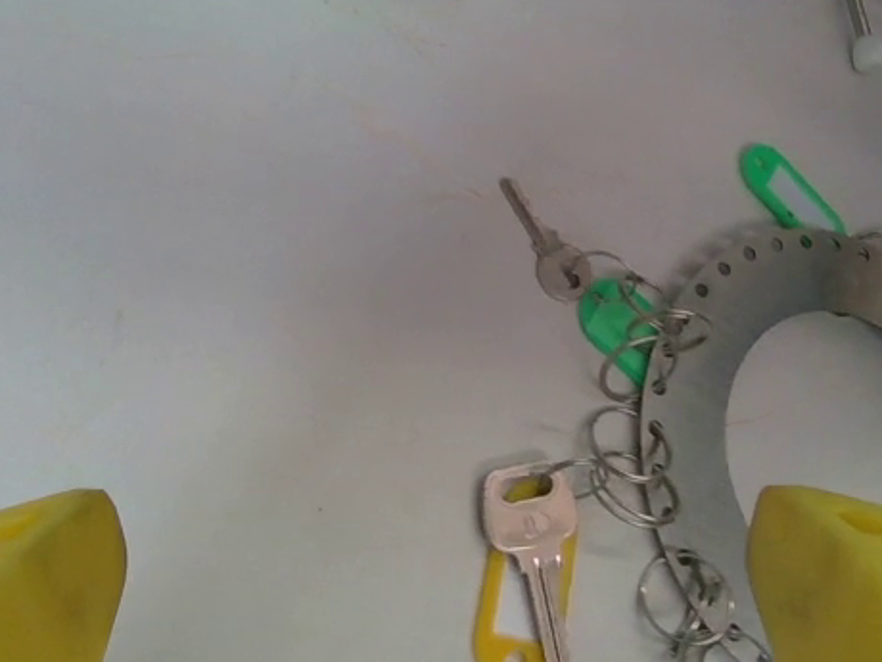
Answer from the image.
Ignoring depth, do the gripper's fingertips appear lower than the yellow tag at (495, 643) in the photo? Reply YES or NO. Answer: NO.
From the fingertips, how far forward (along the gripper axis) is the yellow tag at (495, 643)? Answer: 5.1 centimeters.
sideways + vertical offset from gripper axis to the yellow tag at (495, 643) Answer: Right: 1.5 centimeters / down: 9.0 centimeters.
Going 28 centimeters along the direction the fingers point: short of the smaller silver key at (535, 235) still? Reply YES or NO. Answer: NO.
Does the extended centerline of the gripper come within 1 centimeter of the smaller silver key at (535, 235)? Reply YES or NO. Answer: NO.
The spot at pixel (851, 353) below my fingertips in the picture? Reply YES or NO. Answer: NO.
